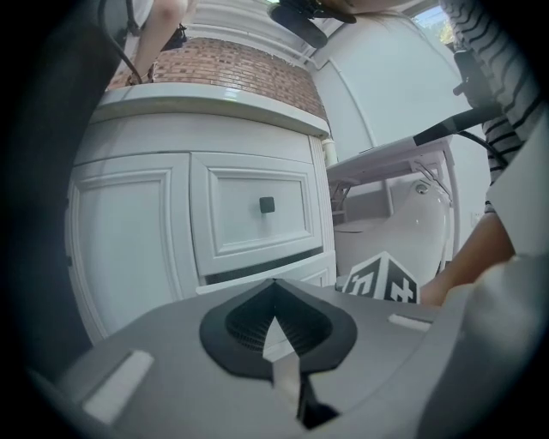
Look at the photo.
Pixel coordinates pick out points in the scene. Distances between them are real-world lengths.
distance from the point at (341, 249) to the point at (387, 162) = 52.1 centimetres
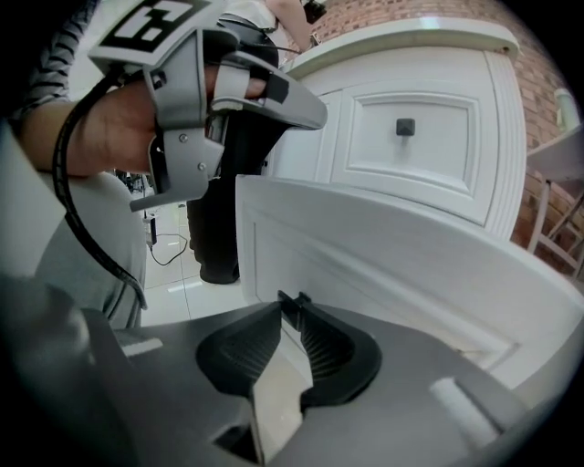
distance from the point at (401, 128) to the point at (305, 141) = 23.3 centimetres
